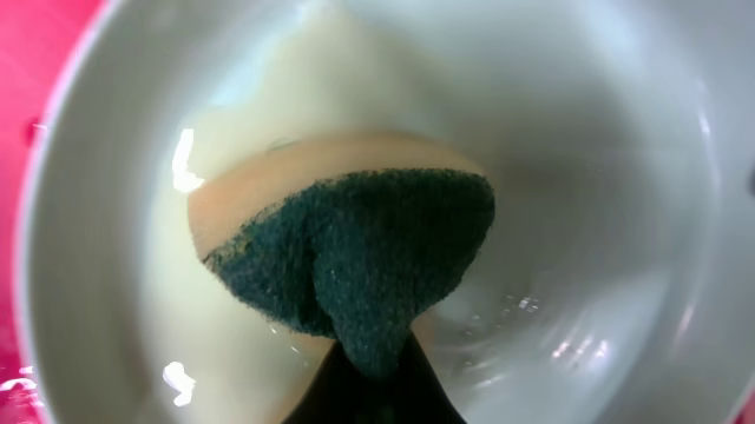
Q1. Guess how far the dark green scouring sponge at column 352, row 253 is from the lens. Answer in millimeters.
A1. 77 mm

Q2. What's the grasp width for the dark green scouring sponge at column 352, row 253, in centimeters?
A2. 4.1 cm

